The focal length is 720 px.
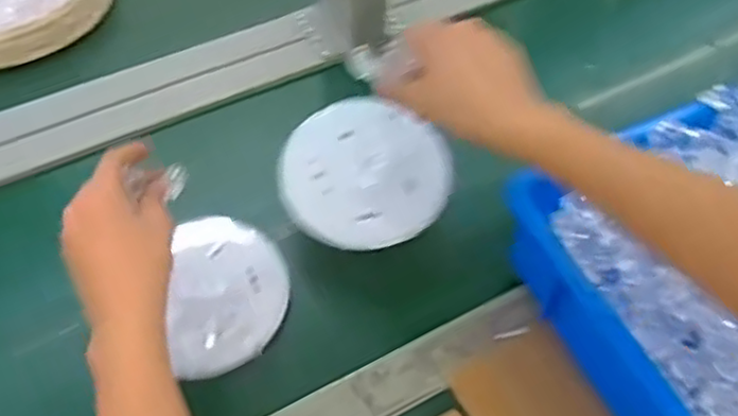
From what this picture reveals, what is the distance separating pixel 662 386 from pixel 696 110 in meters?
0.220

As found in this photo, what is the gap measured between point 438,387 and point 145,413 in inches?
8.74

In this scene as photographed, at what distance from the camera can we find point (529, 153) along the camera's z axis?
39.9 cm

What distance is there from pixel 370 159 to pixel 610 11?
0.527 meters

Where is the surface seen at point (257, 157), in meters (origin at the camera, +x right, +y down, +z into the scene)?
(-0.121, -0.055, 0.776)

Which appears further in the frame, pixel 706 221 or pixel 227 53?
pixel 227 53

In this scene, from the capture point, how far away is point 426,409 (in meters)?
0.497

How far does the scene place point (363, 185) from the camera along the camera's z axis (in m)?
0.553

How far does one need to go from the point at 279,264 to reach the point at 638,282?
0.269 meters

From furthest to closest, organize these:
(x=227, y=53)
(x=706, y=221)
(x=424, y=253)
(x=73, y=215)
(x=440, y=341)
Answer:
1. (x=227, y=53)
2. (x=424, y=253)
3. (x=440, y=341)
4. (x=73, y=215)
5. (x=706, y=221)

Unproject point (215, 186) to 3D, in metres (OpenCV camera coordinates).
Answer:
(-0.169, -0.024, 0.788)

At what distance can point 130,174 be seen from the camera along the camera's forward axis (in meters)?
0.478

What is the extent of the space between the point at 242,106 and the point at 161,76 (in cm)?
9.9

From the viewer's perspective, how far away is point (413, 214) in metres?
0.549

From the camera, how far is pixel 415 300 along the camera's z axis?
666mm

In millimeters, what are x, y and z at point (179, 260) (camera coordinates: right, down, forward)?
(-148, 41, 561)

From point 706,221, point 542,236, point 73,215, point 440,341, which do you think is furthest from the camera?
point 440,341

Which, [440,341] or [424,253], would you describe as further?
[424,253]

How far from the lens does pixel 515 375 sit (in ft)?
1.662

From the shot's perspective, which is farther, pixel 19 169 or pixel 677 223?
pixel 19 169

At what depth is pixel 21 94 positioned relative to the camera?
3.089ft

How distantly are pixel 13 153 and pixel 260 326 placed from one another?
1.396ft

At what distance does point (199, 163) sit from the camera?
785 mm
